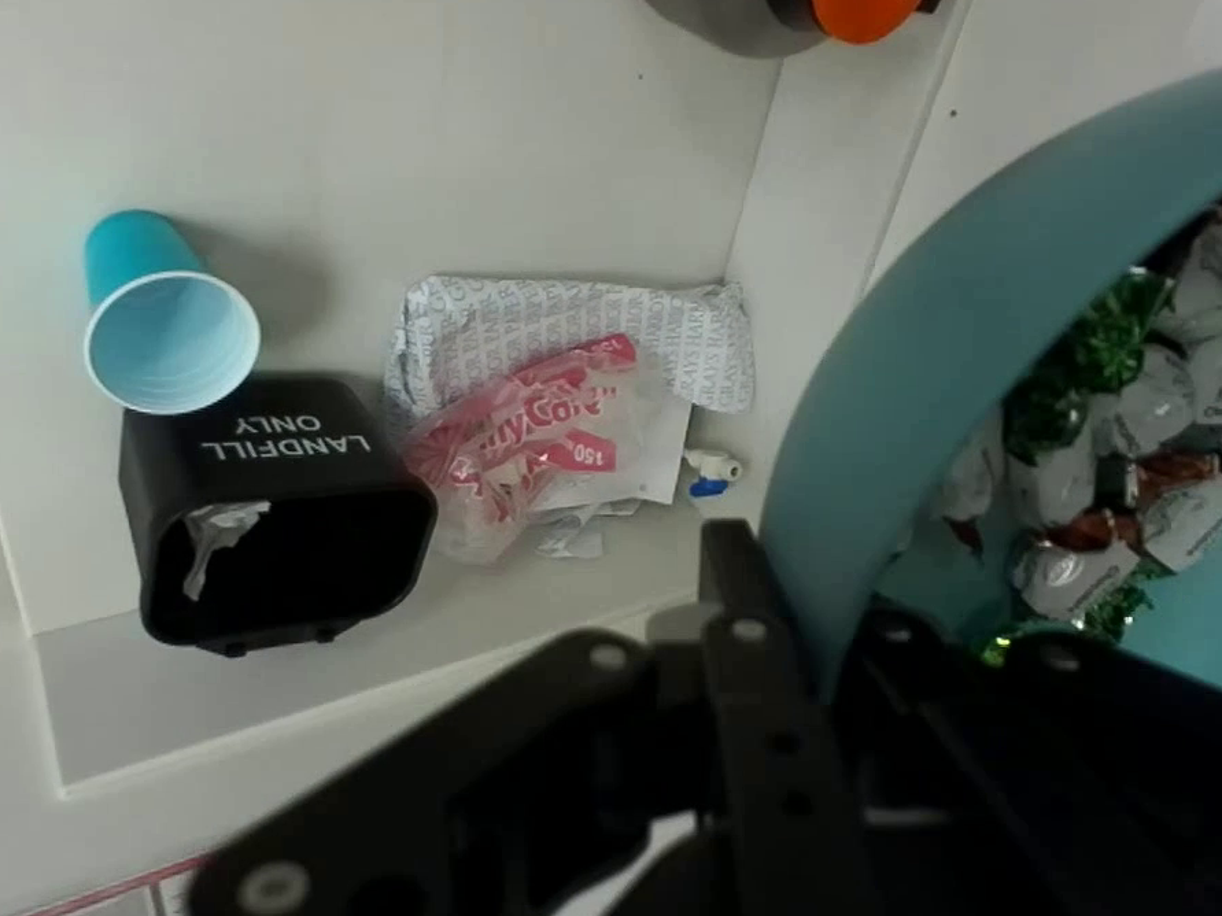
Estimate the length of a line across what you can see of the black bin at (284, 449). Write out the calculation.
Actual size ~ 19.6 cm
Opposite edges: (256, 377), (302, 640)
Size in the image = sqrt((302 - 256)**2 + (640 - 377)**2) = 267 px
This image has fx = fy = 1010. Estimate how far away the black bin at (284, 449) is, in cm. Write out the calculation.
Distance from the camera = focal length * actual size / size in the image = 1010 * 19.6 / 267 = 74.1 cm
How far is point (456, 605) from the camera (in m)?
0.909
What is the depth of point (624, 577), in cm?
97.5
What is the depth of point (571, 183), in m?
0.804
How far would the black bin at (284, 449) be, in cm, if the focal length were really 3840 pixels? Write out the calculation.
Distance from the camera = focal length * actual size / size in the image = 3840 * 19.6 / 267 = 281.9 cm
